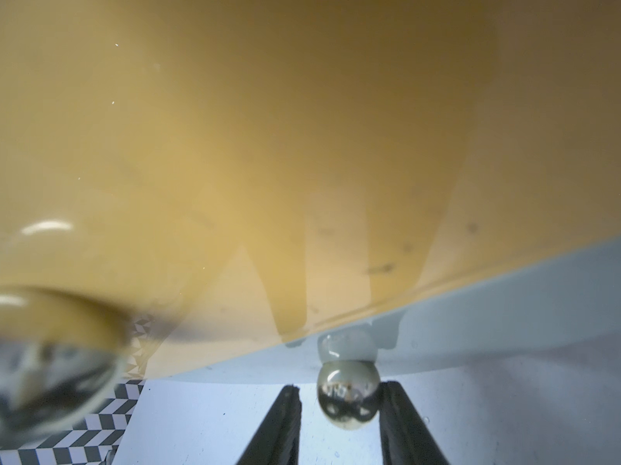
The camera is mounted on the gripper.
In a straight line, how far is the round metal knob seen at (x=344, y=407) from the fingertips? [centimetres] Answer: 1.5 centimetres
